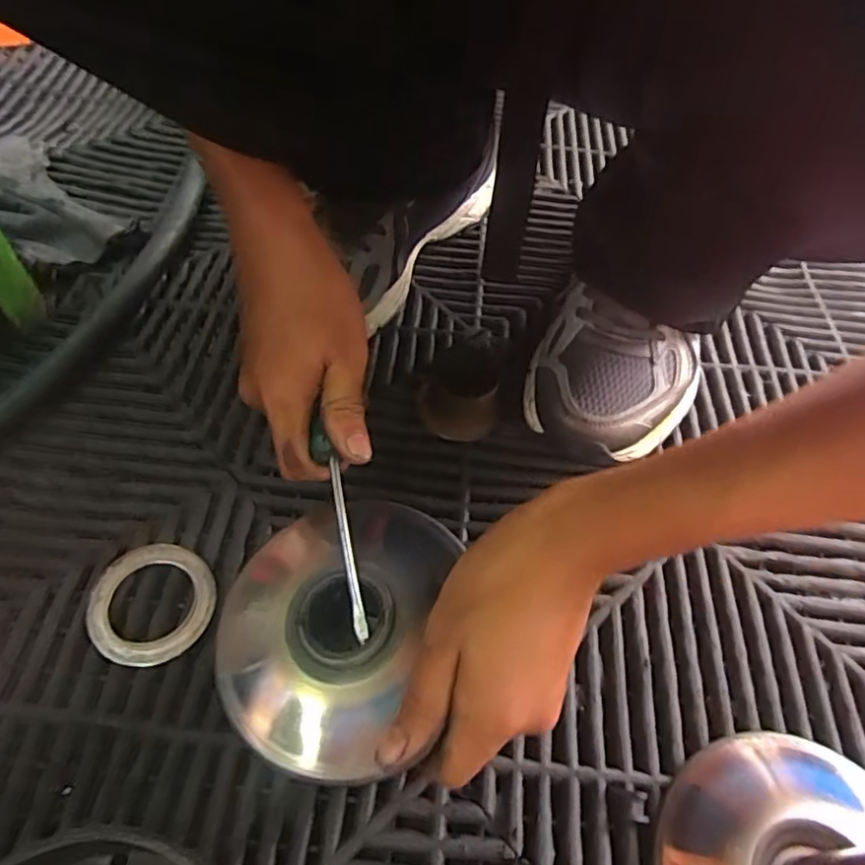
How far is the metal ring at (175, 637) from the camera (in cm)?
33.3
